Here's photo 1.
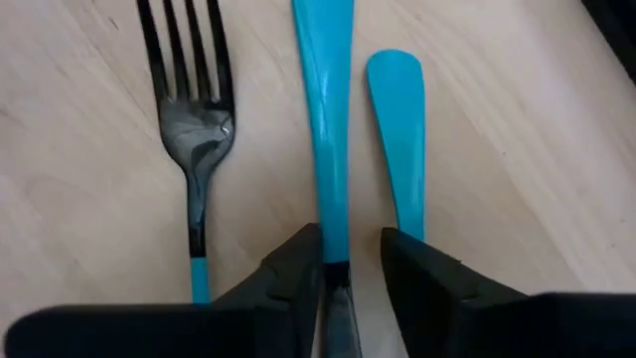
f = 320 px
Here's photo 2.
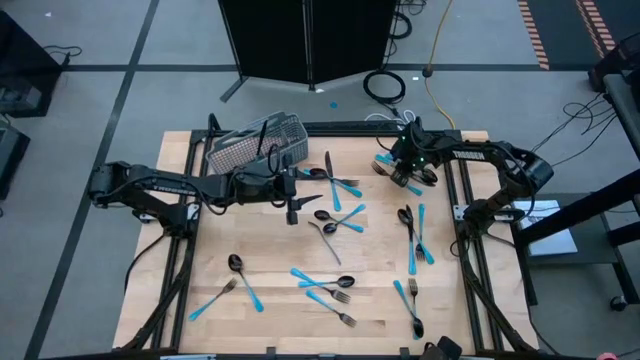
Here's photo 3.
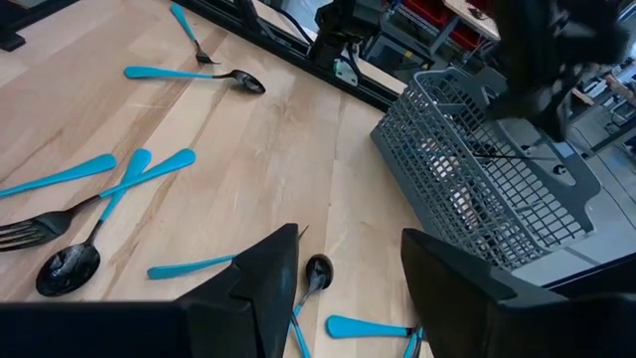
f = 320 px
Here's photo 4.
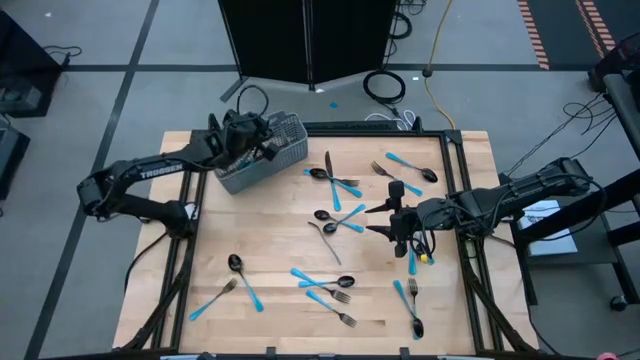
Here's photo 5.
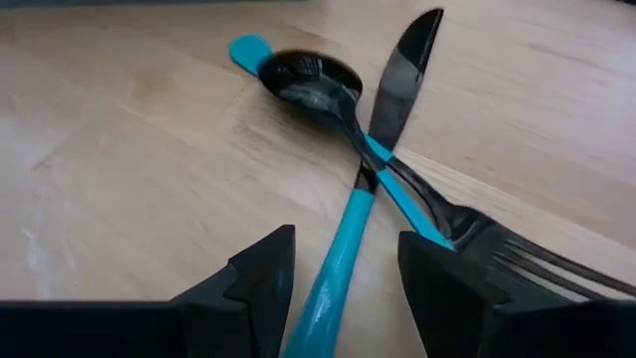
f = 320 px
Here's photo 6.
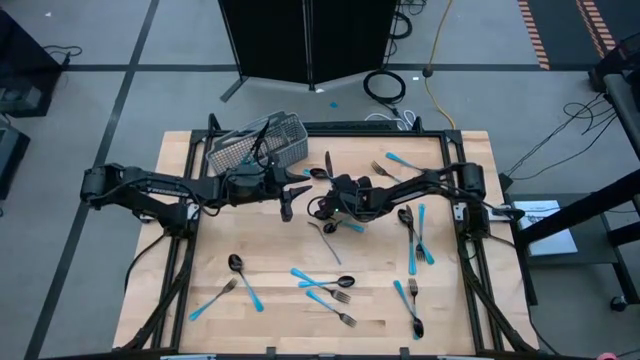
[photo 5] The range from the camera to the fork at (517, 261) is 117 mm.
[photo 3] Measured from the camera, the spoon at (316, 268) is 354 mm away.
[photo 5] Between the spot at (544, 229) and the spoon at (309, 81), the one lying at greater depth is the spoon at (309, 81).
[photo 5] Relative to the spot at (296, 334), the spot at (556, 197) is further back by 23 mm.
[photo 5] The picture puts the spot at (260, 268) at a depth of 71 mm.
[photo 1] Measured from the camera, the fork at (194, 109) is 108 mm away.
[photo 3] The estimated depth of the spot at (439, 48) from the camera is 3317 mm.
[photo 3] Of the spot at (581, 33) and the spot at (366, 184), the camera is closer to the spot at (581, 33).
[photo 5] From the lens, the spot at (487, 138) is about 146 mm away.
